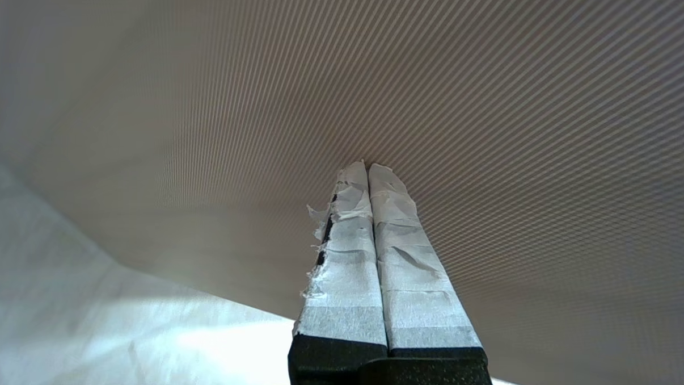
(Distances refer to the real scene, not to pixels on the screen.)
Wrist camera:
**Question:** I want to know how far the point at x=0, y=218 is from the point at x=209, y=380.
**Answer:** 20.2 inches

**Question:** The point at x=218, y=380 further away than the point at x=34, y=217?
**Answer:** yep

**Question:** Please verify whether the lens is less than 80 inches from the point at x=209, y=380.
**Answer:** yep

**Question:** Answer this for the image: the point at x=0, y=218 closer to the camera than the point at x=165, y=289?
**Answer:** yep

